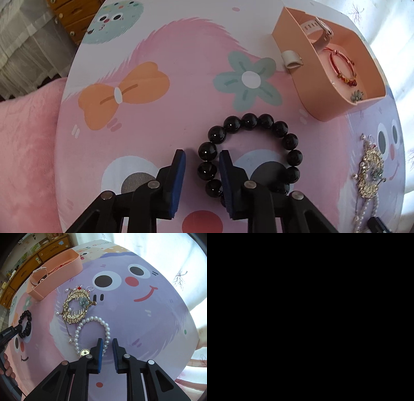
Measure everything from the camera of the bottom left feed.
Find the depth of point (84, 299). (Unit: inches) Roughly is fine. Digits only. 6
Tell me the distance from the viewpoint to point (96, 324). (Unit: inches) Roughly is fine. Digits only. 6
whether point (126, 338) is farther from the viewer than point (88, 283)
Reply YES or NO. NO
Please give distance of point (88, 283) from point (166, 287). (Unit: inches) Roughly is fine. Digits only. 8
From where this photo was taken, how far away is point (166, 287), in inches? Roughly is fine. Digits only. 6
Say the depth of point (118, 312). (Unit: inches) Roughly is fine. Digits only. 6
